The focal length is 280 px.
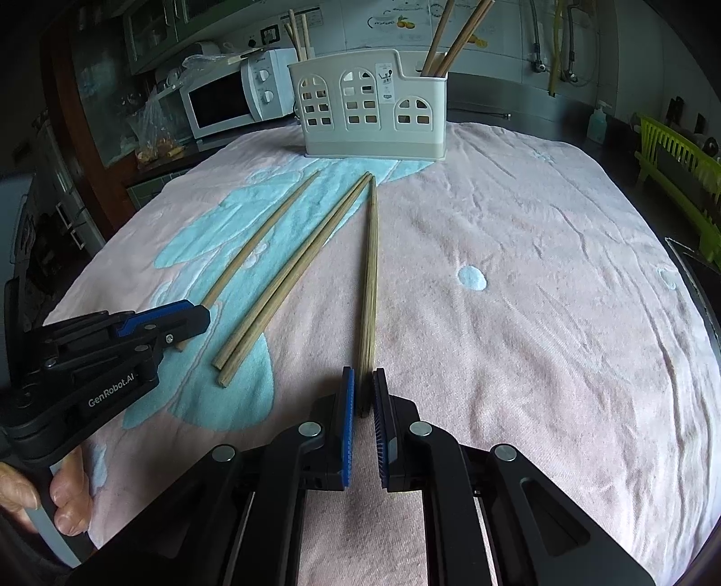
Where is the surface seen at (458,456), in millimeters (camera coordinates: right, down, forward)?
(26, 40, 62)

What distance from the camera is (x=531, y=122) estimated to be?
59.2 cm

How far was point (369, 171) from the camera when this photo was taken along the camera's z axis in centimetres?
28.3

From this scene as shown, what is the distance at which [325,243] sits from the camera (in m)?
0.204

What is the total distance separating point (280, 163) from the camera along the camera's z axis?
344mm

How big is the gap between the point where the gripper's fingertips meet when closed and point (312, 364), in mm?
28

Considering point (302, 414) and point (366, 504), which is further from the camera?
point (302, 414)

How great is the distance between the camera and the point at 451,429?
10.9 cm

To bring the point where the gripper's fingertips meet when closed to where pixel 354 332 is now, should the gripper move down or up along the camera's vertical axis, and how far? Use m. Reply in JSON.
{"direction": "up", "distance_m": 0.022}

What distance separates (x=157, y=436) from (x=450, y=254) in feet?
0.724

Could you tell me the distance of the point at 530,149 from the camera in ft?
1.089

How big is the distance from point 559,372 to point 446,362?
64mm

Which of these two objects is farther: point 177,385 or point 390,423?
point 177,385

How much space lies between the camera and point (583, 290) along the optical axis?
0.482ft

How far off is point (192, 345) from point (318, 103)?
1.020 feet

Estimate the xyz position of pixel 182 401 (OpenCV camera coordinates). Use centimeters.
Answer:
(-10.2, 5.5, 13.0)

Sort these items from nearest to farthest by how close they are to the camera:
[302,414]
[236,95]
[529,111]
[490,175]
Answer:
[302,414] < [490,175] < [236,95] < [529,111]

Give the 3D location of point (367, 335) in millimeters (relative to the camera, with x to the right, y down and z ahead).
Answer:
(4, 15, 144)

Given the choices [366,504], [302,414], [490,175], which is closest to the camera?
[366,504]

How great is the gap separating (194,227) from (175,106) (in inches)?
43.38

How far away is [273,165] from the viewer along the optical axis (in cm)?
34.1

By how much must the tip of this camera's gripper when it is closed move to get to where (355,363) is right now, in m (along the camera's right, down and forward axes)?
(-0.003, -0.008, 0.007)

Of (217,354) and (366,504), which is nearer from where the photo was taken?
(366,504)

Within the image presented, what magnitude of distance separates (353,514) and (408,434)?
52 mm

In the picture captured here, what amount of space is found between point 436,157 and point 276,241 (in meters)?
0.221

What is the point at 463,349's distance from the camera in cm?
13.4

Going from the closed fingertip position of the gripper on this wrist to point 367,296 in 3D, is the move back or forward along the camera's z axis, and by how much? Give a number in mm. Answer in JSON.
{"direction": "forward", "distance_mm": 32}
